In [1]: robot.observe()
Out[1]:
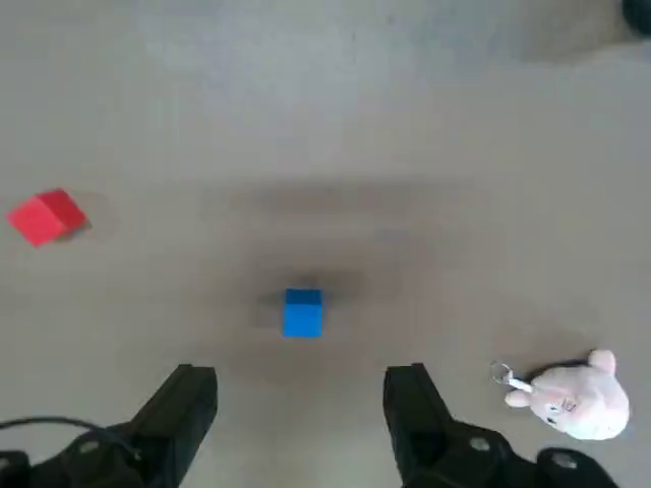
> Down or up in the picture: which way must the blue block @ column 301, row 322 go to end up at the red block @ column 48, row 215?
up
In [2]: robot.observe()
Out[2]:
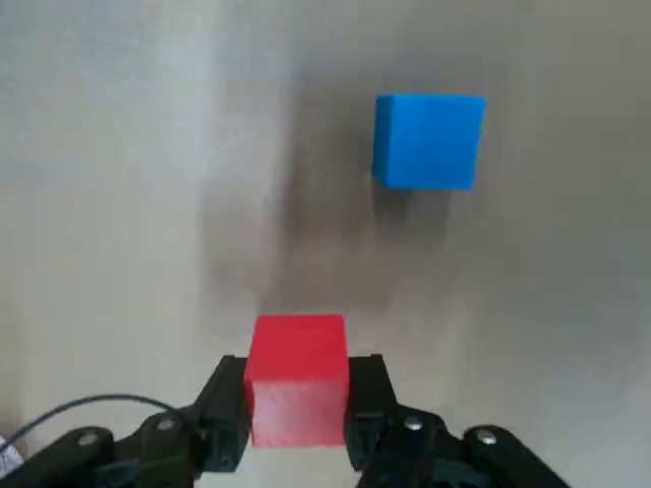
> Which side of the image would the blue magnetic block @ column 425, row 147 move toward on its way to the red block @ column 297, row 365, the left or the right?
left
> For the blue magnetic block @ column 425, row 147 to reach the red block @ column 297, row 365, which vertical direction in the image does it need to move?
down
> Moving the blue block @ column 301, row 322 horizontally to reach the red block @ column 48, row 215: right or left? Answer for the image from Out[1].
left
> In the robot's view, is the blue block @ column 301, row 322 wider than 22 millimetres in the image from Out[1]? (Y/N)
Y
